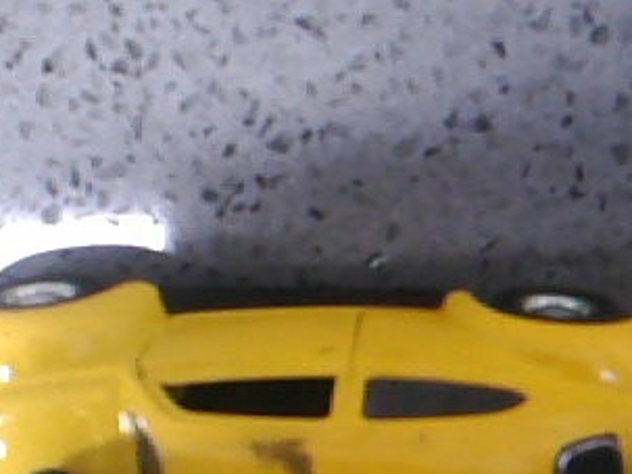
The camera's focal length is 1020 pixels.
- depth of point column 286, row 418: 11.2cm
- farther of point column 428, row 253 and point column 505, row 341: point column 428, row 253
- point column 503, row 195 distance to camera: 13.9cm
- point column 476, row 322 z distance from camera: 12.4cm
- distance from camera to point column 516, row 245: 14.0cm
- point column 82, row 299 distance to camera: 12.9cm
